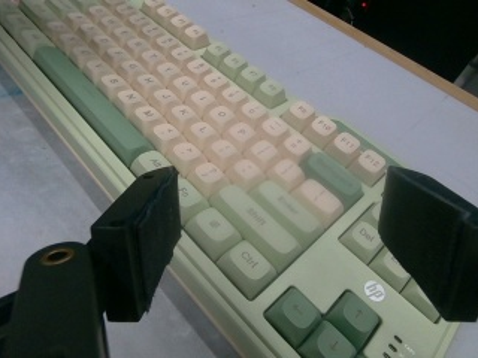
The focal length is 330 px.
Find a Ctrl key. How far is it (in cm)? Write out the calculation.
Pixel: (245, 266)
Edges: (228, 250), (263, 285)
Apparent span = √((263 - 228)² + (285 - 250)²) = 49 px
True span ≈ 2.1 cm
Depth = focal length · true span / apparent span = 330 · 2.1 / 49 = 14.1 cm
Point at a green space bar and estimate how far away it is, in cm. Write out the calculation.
Pixel: (115, 130)
Edges: (80, 112), (100, 94)
Apparent span = √((100 - 80)² + (112 - 94)²) = 27 px
True span ≈ 1.6 cm
Depth = focal length · true span / apparent span = 330 · 1.6 / 27 = 19.6 cm
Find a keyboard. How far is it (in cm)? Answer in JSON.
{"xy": [153, 100], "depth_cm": 20.5}
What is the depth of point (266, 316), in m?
0.14
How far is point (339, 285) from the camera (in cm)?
15.2
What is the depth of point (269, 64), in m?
0.33
